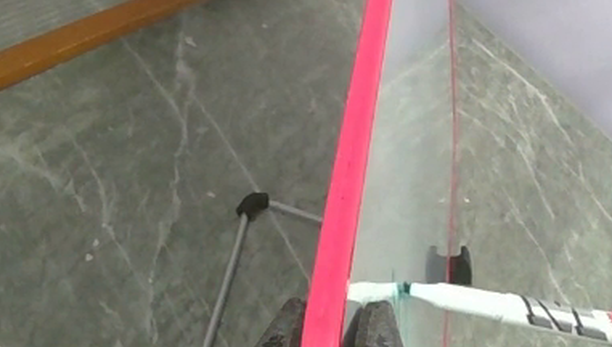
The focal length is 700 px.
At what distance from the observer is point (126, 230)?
1.363 ft

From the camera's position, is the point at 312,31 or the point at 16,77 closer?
the point at 16,77

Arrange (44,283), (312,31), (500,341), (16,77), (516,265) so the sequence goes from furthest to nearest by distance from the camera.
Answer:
(312,31) > (516,265) > (500,341) > (16,77) > (44,283)

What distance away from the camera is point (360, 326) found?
0.387 feet

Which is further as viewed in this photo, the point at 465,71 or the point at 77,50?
the point at 465,71

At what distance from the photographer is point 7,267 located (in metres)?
0.372

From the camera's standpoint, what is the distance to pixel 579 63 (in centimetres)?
78.7

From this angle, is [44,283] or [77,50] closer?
[44,283]

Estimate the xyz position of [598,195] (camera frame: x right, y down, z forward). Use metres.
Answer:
(0.289, 0.021, 0.662)

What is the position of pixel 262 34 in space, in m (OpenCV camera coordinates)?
(-0.034, -0.112, 0.582)

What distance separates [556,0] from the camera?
2.526 ft

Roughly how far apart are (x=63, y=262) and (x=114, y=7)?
7.78 inches

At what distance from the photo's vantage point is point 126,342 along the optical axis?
0.374 meters

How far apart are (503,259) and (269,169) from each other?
20.4 cm

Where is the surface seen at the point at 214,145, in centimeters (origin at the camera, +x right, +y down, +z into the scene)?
(-6.1, -1.8, 48.6)

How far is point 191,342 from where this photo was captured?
15.33 inches

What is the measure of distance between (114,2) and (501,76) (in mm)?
390

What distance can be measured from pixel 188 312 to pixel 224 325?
22 millimetres

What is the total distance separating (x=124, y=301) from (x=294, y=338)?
0.969 feet

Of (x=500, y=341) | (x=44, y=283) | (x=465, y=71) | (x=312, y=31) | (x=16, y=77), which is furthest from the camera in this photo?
(x=465, y=71)

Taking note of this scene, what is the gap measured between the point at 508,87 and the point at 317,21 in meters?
0.220

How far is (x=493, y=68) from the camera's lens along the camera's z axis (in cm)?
71.7

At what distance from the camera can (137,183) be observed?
0.439m
